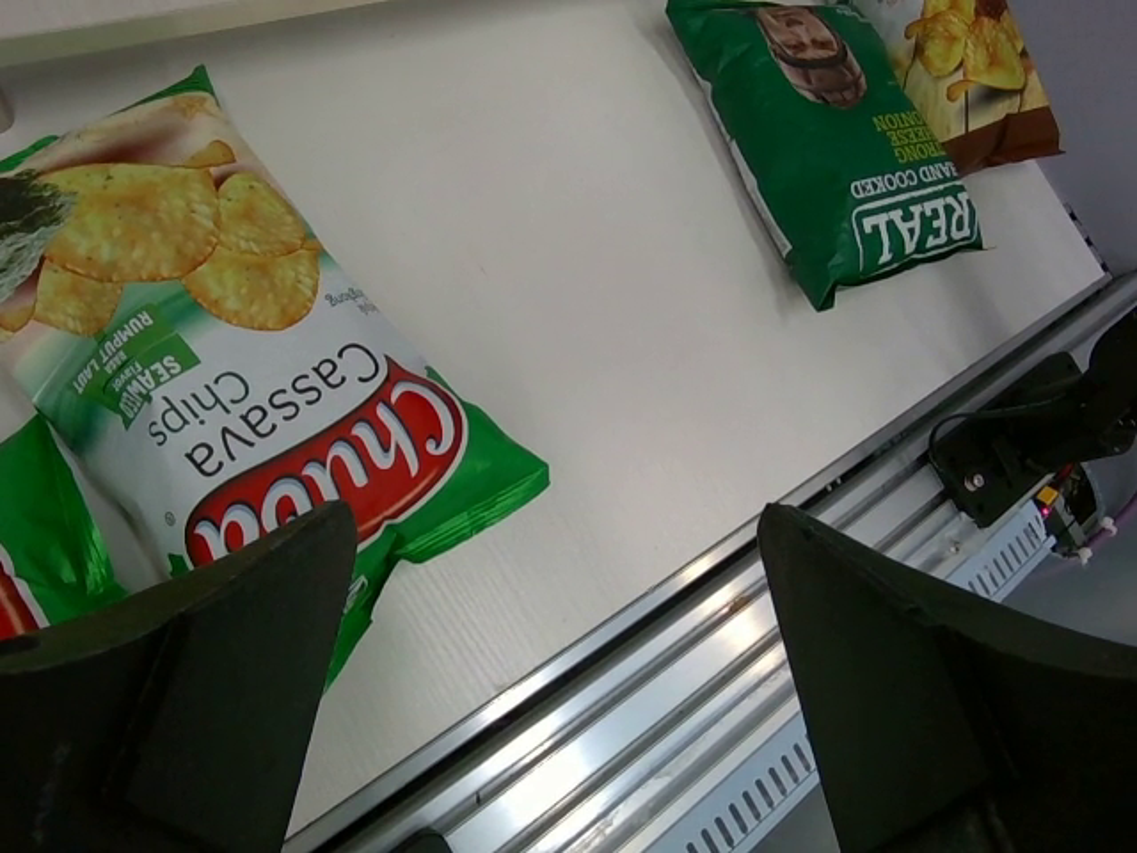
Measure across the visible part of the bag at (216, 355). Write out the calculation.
Physical size ≈ 22.6 cm
Opposite edges: (35, 146), (394, 561)
Size in pixels = √((394 - 35)² + (561 - 146)²) = 549 px
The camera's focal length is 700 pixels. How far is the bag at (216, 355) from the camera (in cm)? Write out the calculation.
Distance from the camera = focal length · physical size / size in pixels = 700 · 22.6 / 549 = 28.8 cm
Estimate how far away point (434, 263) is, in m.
0.407
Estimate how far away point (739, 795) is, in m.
0.391
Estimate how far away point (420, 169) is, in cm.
41.9
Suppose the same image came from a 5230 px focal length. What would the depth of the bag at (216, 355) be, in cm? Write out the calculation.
Distance from the camera = focal length · physical size / size in pixels = 5230 · 22.6 / 549 = 215.3 cm
